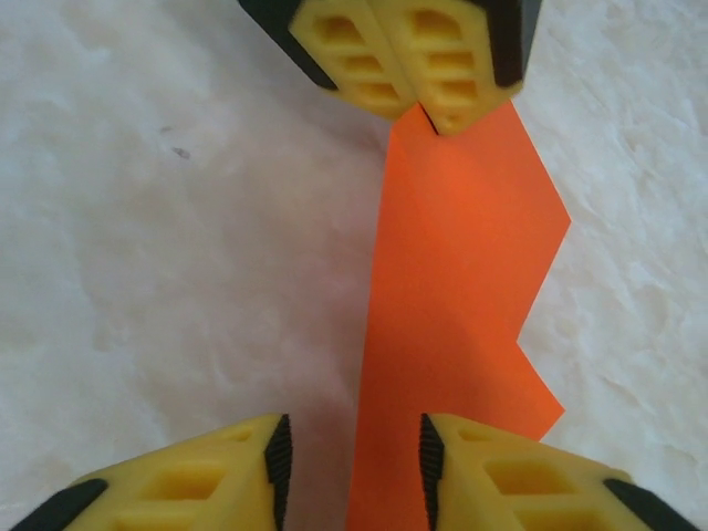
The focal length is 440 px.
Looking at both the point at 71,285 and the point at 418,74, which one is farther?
the point at 71,285

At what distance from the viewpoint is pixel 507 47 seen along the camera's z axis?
78 mm

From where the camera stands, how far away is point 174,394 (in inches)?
4.87

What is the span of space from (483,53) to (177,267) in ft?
0.340

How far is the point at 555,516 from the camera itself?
57mm

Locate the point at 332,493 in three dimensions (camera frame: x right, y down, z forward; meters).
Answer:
(-0.007, 0.067, 0.130)

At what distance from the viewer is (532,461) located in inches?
2.74

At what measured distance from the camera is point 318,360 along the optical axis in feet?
0.464

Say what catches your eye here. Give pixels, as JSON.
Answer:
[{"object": "paper", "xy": [466, 288]}]

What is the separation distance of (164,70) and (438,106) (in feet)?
0.348

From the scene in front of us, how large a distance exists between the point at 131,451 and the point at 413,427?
0.082 m

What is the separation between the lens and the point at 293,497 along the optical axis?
126 mm

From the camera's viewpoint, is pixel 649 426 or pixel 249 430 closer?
pixel 249 430

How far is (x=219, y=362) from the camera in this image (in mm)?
131

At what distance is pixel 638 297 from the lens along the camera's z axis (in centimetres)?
20.6

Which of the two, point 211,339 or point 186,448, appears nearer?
point 186,448

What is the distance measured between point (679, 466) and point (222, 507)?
8.06 inches

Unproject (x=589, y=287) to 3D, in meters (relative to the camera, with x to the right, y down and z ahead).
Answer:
(0.106, 0.008, 0.196)
